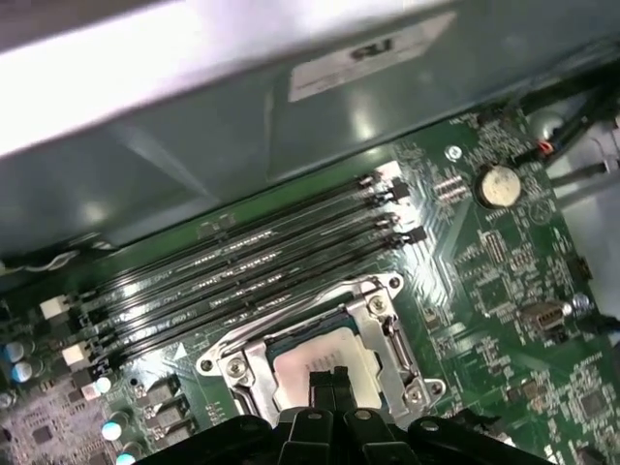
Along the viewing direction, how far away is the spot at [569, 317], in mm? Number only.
195
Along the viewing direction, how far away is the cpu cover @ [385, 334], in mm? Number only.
176
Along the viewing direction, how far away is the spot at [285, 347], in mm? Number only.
171
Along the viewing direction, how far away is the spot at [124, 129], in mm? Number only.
61
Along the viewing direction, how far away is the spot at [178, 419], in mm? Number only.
165
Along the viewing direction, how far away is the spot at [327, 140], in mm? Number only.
131
